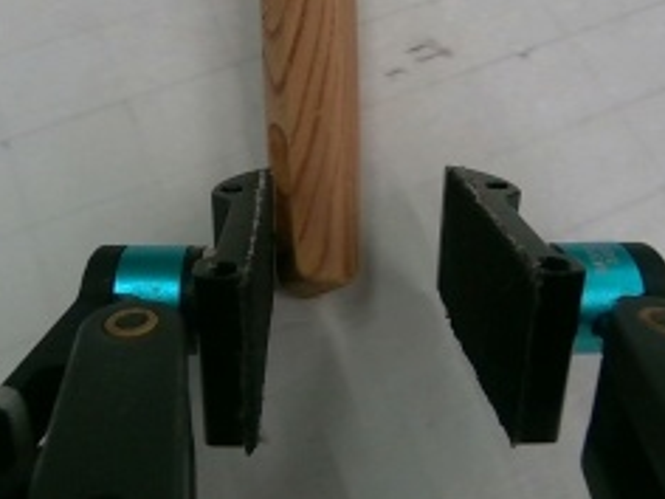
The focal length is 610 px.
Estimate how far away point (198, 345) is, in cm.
6.8
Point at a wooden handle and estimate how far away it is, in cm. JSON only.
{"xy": [311, 9], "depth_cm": 10.3}
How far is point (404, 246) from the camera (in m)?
0.114
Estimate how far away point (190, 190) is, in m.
0.116
